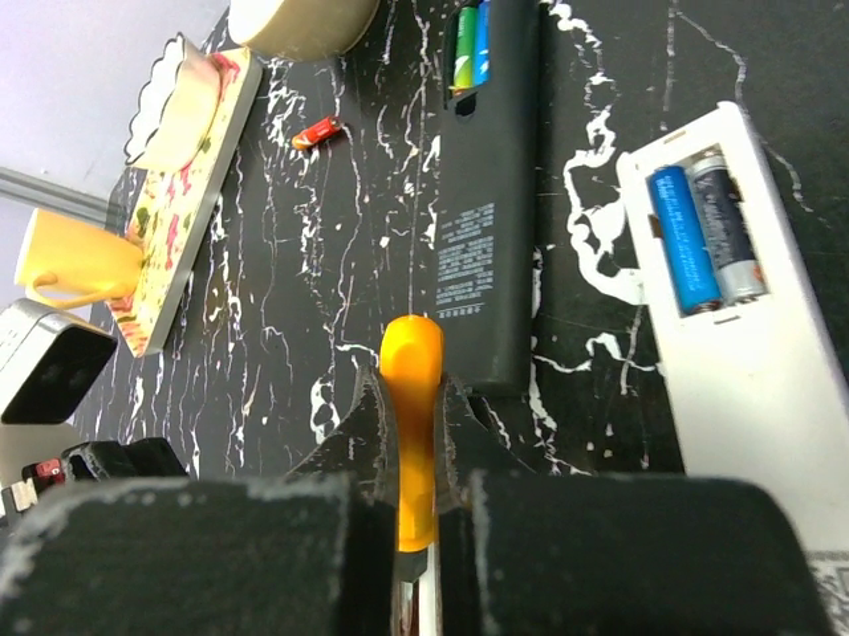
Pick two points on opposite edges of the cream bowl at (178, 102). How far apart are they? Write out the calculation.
True size ≈ 12.3 cm
Edges: (148, 168), (200, 53)
Apparent size = √((200 - 148)² + (168 - 53)²) = 126 px
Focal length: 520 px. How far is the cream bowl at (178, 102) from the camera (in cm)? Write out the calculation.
Distance = focal length · true size / apparent size = 520 · 12.3 / 126 = 50.8 cm
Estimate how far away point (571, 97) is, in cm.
20.5
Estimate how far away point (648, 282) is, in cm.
14.5
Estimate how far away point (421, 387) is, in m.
0.12
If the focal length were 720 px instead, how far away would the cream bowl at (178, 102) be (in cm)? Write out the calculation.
Distance = focal length · true size / apparent size = 720 · 12.3 / 126 = 70.3 cm
